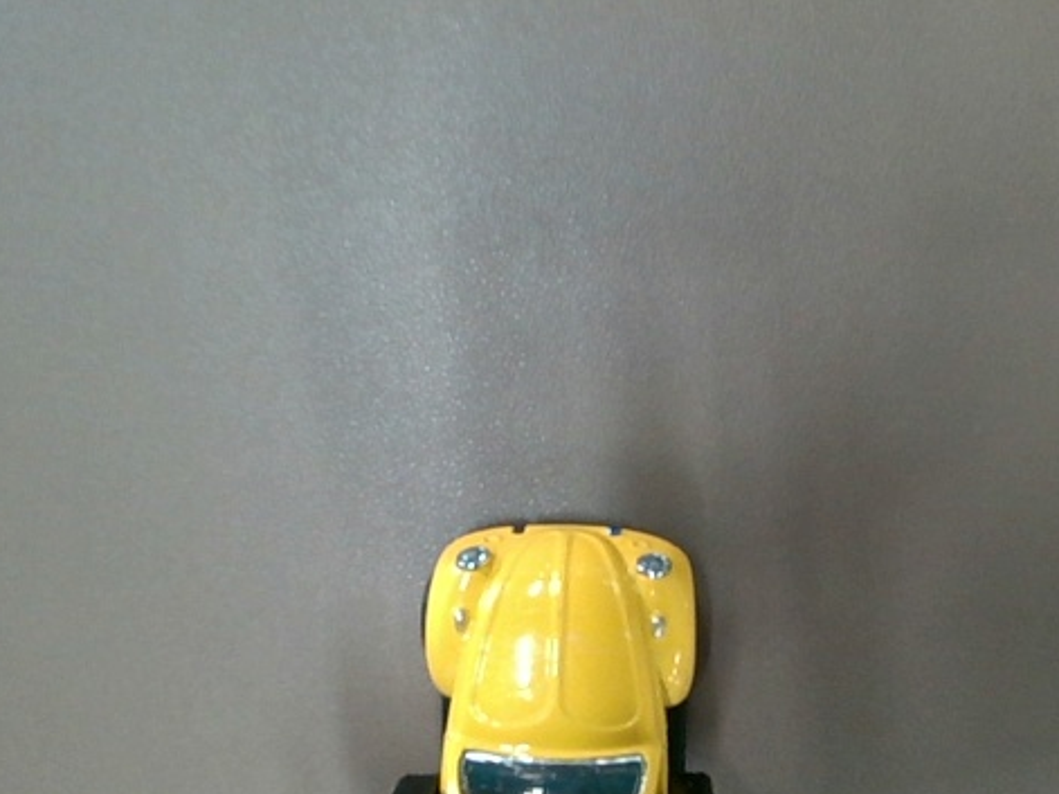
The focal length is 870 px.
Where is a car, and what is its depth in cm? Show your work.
Location: (558, 621)
Edge pixels: (441, 772), (671, 772)
Size in the image = 671 - 441 = 230 px
Actual size ≈ 3.7 cm
Depth = focal length * actual size / size in the image = 870 * 3.7 / 230 = 14.0 cm
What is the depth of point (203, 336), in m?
0.159
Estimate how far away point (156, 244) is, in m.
0.158
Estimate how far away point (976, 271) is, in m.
0.155
